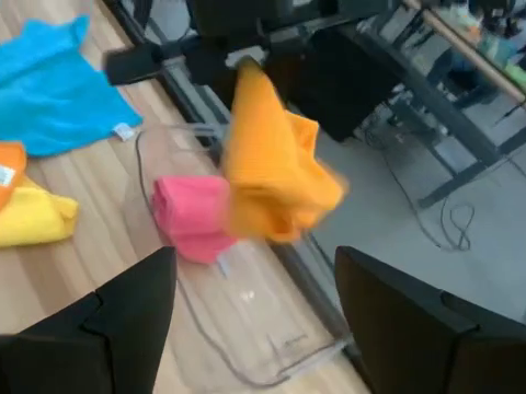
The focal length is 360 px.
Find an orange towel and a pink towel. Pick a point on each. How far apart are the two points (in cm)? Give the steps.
Orange towel: at (274, 164), depth ≈ 20.7 cm
Pink towel: at (192, 219), depth ≈ 37.6 cm
Gap across the image ≈ 7.7 cm
Depth gap = 37.6 − 20.7 = 16.9 cm
Straight-line distance = √(gap across the image² + depth gap²) = √(7.7² + 16.9²) = 18.6 cm
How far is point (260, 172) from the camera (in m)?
0.20
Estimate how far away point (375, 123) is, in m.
2.82
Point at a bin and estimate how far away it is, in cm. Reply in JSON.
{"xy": [258, 328], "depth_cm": 40.6}
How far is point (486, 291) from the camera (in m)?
2.25
